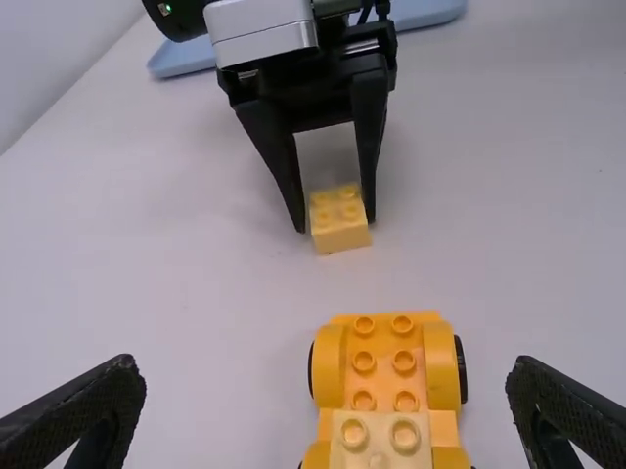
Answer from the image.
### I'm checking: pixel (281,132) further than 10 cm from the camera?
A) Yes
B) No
A

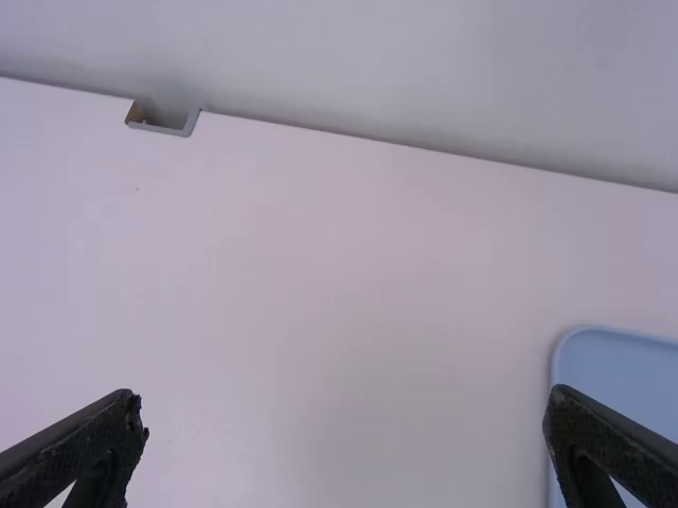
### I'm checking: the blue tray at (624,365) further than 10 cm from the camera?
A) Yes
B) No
A

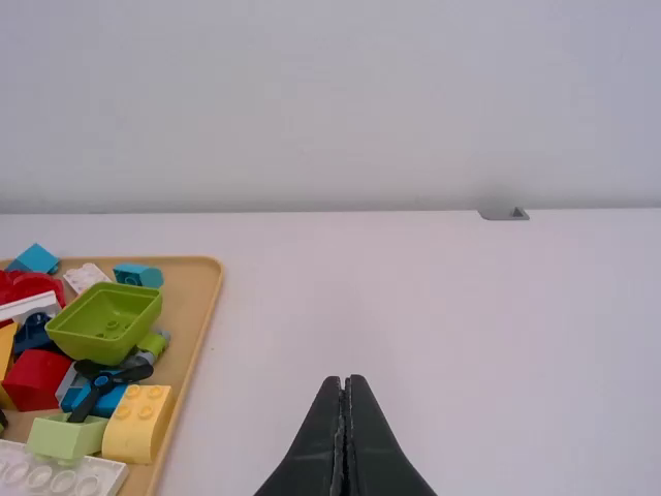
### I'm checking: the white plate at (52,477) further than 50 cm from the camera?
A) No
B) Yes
A

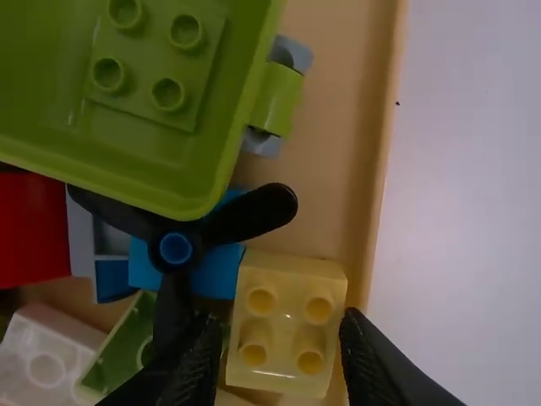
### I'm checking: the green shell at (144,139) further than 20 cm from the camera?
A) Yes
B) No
B

